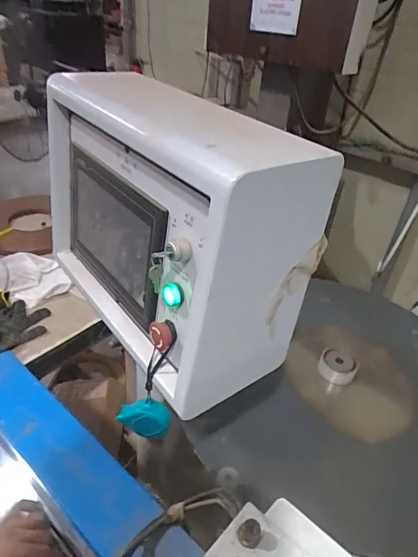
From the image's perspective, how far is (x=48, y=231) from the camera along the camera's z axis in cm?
144.3

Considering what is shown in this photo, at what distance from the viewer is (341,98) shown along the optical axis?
1.92 meters

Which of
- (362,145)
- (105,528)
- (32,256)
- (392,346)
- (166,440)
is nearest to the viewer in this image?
(105,528)

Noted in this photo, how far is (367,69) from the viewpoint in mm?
2124

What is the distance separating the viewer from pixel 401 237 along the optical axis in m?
2.08

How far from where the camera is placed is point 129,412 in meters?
0.60

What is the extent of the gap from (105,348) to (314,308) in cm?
109.6

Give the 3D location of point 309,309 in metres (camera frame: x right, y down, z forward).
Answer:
(0.275, 0.084, 1.112)

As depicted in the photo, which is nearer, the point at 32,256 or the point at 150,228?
the point at 150,228

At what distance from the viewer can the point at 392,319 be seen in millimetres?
1107

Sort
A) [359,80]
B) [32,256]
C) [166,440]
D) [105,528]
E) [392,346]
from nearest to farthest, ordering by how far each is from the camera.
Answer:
[105,528] → [392,346] → [32,256] → [166,440] → [359,80]

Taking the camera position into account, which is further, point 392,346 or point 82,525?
point 392,346

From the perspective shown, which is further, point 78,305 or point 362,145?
point 362,145

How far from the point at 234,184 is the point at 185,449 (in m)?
1.26

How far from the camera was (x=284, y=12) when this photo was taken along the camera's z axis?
5.024 feet

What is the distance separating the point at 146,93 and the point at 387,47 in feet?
6.03

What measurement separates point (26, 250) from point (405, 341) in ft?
3.83

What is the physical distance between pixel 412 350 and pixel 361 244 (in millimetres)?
1221

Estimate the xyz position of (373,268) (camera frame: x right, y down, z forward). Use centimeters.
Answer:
(91.4, -5.4, 224.7)

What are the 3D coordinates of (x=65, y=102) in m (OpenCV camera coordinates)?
(-0.211, -0.259, 0.595)

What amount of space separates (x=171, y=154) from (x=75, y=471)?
0.51 metres

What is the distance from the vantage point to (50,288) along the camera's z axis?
1176mm

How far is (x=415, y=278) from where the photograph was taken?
2157 millimetres
